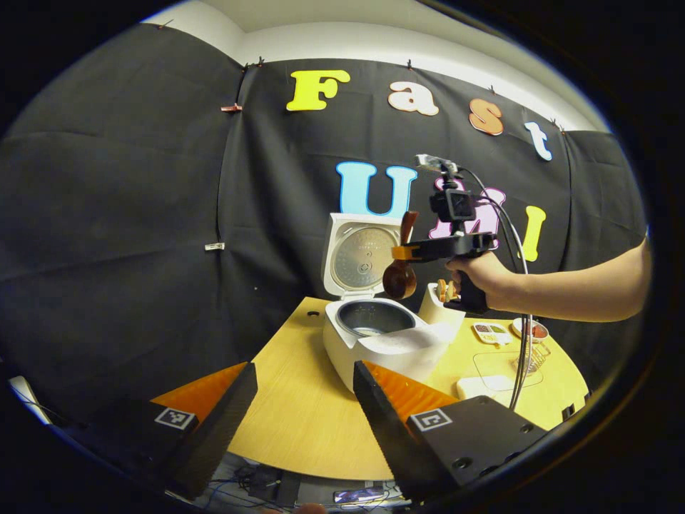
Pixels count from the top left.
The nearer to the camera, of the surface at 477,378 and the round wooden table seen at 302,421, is the round wooden table seen at 302,421.
